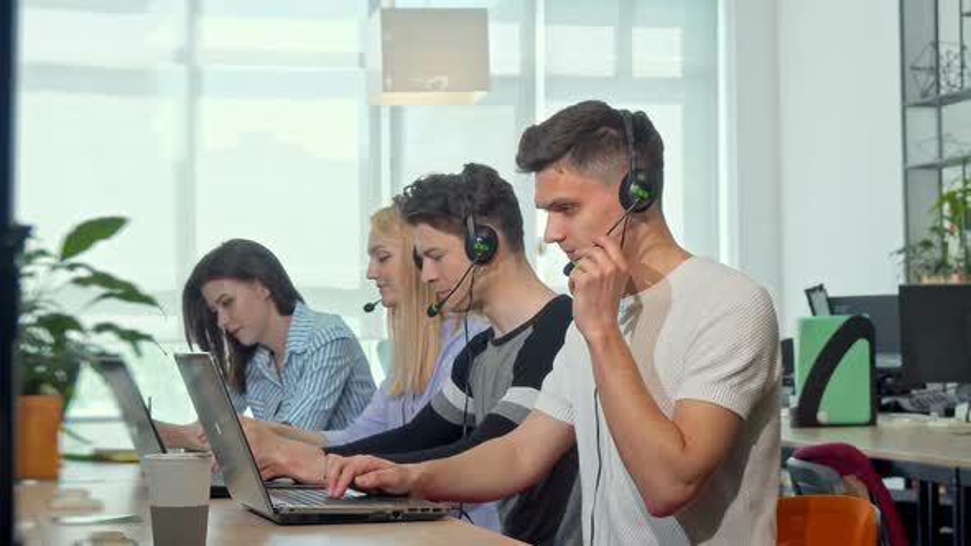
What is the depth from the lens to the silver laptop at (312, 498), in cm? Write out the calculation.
Edge pixels: (175, 353), (435, 520)
Real size across the line of sight ~ 38.9 cm
Size in the image = sqrt((435 - 175)**2 + (520 - 353)**2) = 309 px
Focal length ~ 1370 px
Distance from the camera = focal length * real size / size in the image = 1370 * 38.9 / 309 = 172.5 cm
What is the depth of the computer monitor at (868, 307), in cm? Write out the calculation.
Edge pixels: (832, 313), (898, 313)
Real size across the line of sight ~ 26.5 cm
Size in the image = 898 - 832 = 66 px
Distance from the camera = focal length * real size / size in the image = 1370 * 26.5 / 66 = 550.1 cm
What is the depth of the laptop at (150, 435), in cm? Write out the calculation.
Edge pixels: (94, 356), (216, 497)
Real size across the line of sight ~ 29.9 cm
Size in the image = sqrt((216 - 94)**2 + (497 - 356)**2) = 186 px
Distance from the camera = focal length * real size / size in the image = 1370 * 29.9 / 186 = 220.2 cm
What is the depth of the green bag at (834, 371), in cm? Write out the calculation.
Edge pixels: (834, 315), (834, 426)
Real size across the line of sight ~ 31.2 cm
Size in the image = 426 - 315 = 111 px
Distance from the camera = focal length * real size / size in the image = 1370 * 31.2 / 111 = 385.1 cm
